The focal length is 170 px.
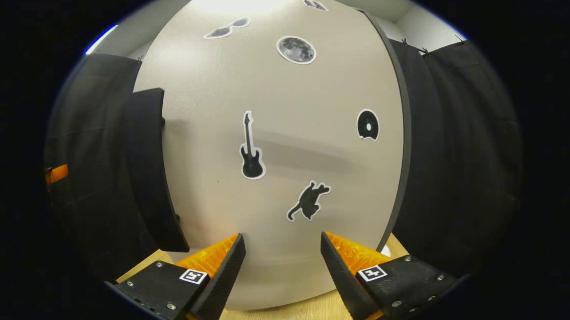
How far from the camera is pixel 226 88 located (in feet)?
0.371

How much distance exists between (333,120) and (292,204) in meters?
0.104

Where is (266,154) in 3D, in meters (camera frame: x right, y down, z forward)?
(-0.016, -0.006, 0.136)

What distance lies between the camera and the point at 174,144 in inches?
4.23

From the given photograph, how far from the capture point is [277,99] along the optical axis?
130 millimetres

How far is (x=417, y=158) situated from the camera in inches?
26.21

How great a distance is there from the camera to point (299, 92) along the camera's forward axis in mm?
135

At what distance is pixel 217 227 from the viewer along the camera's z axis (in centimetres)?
13.4

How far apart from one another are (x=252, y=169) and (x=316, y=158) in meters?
0.063

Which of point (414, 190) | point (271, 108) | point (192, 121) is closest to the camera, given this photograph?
point (192, 121)

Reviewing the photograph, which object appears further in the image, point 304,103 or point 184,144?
point 304,103

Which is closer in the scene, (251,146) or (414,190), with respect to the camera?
(251,146)

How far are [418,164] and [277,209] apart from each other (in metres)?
0.918

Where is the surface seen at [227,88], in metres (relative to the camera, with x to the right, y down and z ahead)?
(-0.046, -0.066, 0.114)

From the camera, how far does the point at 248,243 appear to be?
0.148m

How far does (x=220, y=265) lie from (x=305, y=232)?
0.369ft

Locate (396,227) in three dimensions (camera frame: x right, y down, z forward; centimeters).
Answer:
(74.9, 50.7, 79.6)

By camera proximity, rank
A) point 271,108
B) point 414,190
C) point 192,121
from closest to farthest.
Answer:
point 192,121, point 271,108, point 414,190

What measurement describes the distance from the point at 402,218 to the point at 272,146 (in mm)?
1097

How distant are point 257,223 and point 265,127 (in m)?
0.103

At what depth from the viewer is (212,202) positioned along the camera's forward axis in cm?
12.8

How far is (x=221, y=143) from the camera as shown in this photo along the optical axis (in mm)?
122

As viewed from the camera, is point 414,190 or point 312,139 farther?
point 414,190
